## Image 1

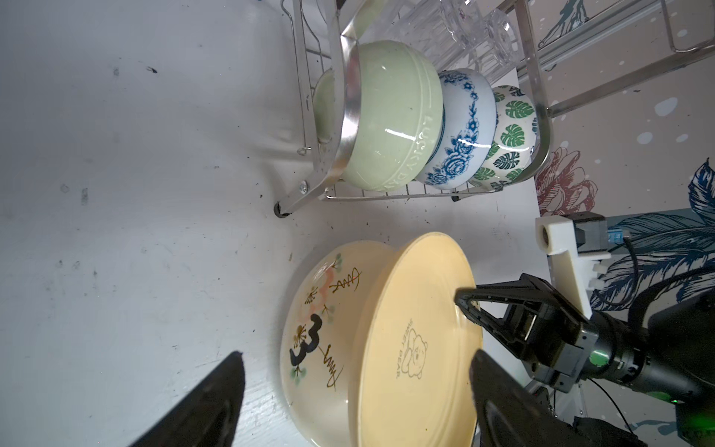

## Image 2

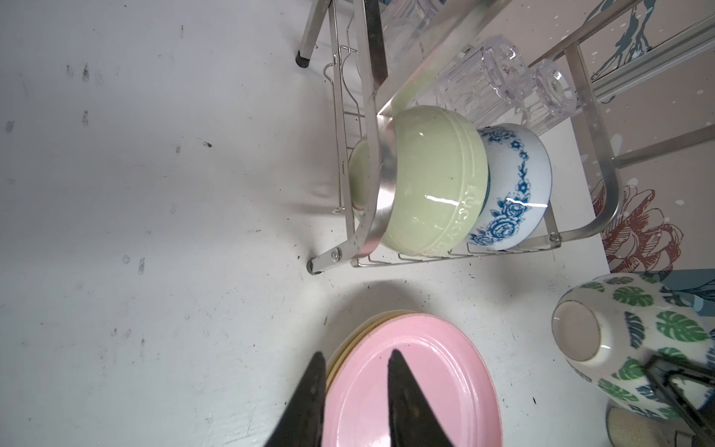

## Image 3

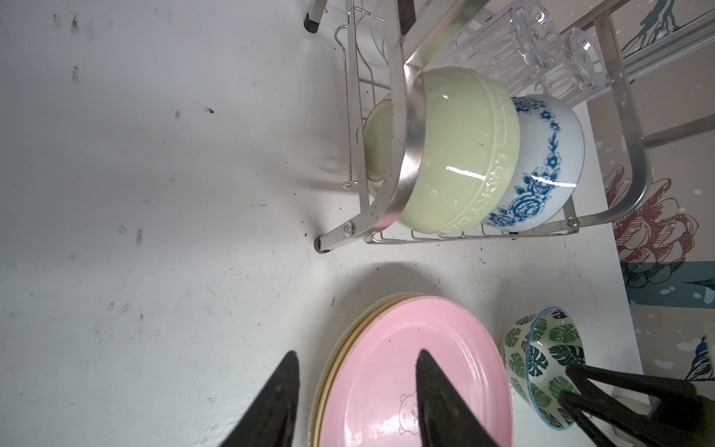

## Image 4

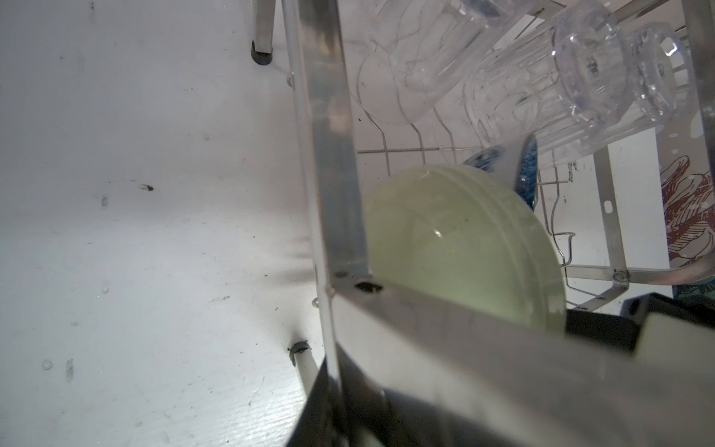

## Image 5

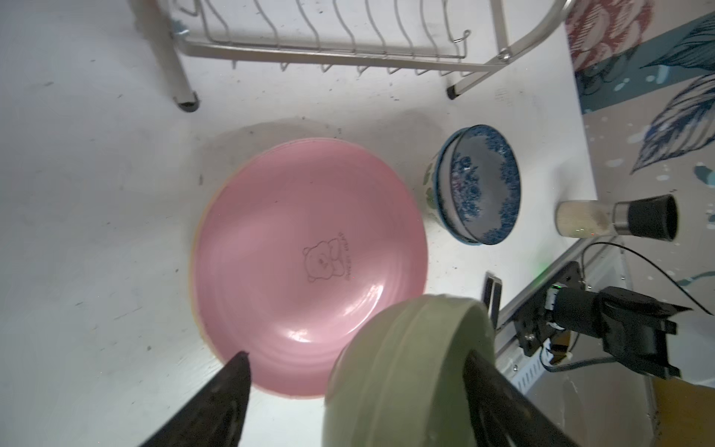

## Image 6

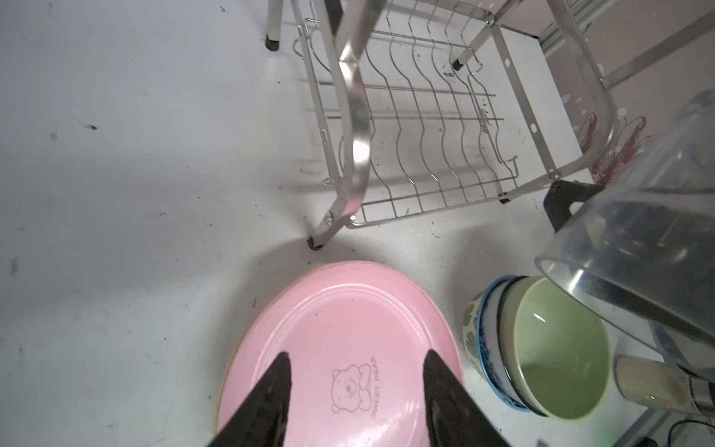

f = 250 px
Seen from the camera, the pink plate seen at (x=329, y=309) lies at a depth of nine inches.
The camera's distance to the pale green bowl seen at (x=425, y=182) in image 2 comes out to six inches.
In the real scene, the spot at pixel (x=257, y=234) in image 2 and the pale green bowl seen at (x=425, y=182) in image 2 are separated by six inches, point to point.
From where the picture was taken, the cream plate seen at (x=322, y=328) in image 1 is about ten inches away.
